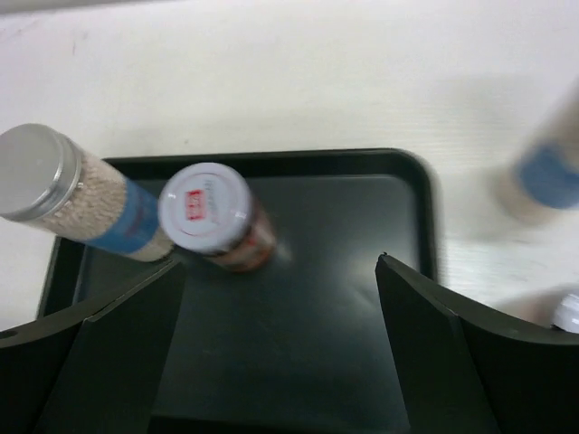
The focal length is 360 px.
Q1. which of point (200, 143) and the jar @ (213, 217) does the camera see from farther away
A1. The more distant is point (200, 143).

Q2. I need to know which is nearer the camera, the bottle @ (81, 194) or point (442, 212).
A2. The bottle @ (81, 194) is closer to the camera.

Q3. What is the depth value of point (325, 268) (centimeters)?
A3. Roughly 30.3 cm.

